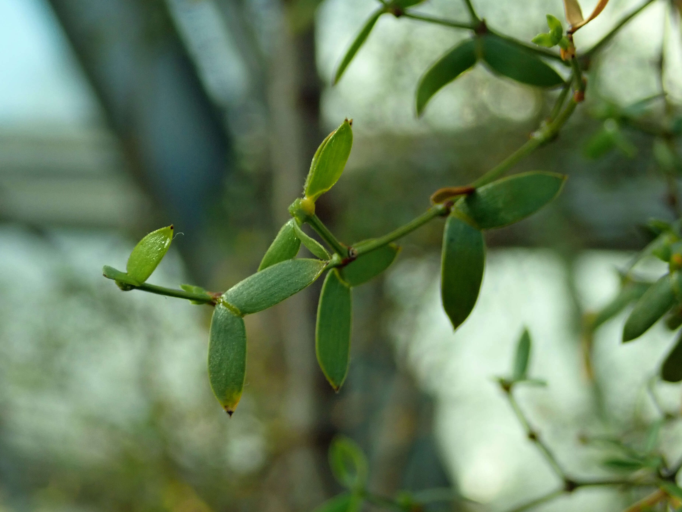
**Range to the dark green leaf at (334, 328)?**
11.6cm or so.

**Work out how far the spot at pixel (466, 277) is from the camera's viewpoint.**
It's about 11.6cm away.

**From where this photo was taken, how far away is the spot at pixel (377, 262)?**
12.5cm from the camera.

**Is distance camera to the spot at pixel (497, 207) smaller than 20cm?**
Yes

